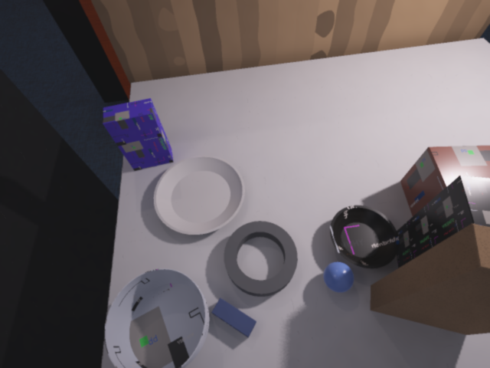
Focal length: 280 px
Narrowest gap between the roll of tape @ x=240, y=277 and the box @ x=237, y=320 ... 26 millimetres
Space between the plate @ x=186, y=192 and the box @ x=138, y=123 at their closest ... 19 millimetres
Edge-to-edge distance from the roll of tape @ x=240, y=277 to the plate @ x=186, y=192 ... 20 millimetres
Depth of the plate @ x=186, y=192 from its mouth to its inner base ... 15 millimetres
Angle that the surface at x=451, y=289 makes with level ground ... 90°
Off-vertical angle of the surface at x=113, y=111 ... 90°
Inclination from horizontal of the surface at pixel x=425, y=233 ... 90°
